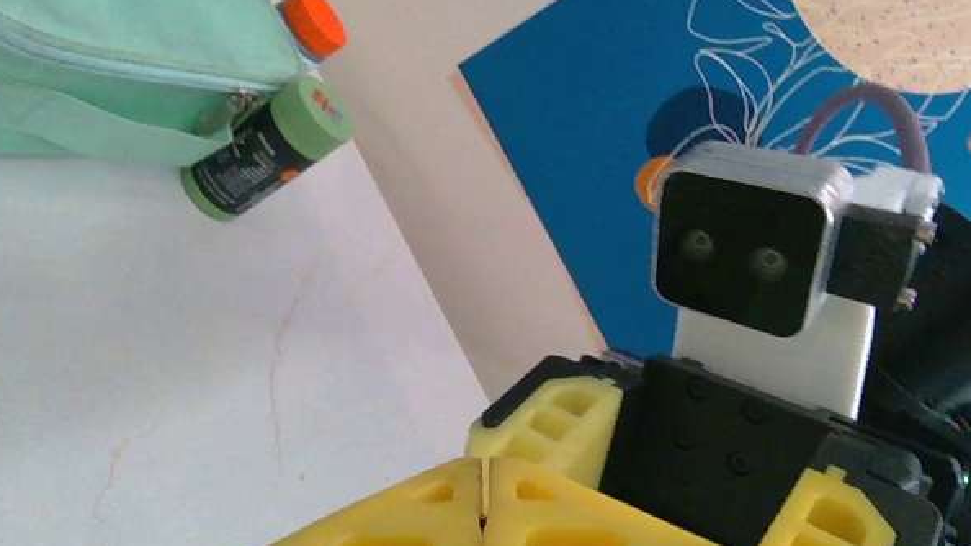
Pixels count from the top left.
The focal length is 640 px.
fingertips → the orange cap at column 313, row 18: 439 millimetres.
